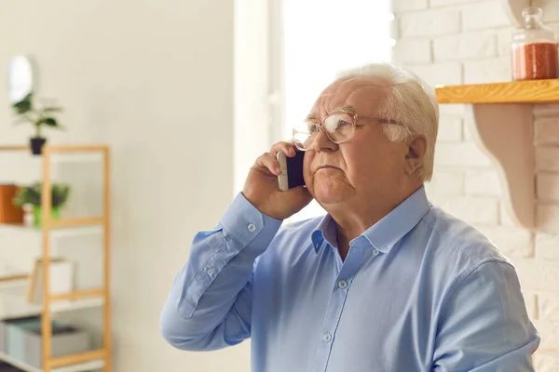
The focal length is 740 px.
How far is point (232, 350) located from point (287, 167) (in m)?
1.33

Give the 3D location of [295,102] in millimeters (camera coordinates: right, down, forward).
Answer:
(59, -303, 2684)

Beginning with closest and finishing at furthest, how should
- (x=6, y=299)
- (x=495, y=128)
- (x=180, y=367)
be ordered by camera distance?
(x=495, y=128), (x=180, y=367), (x=6, y=299)

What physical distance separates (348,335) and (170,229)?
1.76 metres

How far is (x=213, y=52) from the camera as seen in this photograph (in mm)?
2744

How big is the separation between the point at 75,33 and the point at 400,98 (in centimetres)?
249

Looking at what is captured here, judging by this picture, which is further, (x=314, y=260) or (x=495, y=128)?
(x=495, y=128)

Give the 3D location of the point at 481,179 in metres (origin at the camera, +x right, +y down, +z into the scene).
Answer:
(0.53, -0.02, 1.95)

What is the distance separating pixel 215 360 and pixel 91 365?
2.68 ft

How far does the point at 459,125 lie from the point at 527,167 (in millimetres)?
238

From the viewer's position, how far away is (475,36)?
1.94 m

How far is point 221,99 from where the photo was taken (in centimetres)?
273

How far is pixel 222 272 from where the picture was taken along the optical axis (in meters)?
1.46

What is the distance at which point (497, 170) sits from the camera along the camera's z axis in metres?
1.81

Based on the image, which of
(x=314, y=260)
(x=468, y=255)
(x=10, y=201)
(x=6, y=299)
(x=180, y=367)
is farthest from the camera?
(x=6, y=299)

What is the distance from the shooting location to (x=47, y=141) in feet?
12.1

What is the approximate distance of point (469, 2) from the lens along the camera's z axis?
1.95 meters

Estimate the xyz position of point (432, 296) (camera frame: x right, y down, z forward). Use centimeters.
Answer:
(26, 19, 125)

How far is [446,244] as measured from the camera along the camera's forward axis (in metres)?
1.29

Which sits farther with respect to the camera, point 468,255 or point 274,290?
point 274,290

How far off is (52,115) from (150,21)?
0.94 metres

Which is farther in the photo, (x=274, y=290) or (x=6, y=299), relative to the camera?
(x=6, y=299)

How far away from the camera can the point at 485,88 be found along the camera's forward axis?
1.66 meters
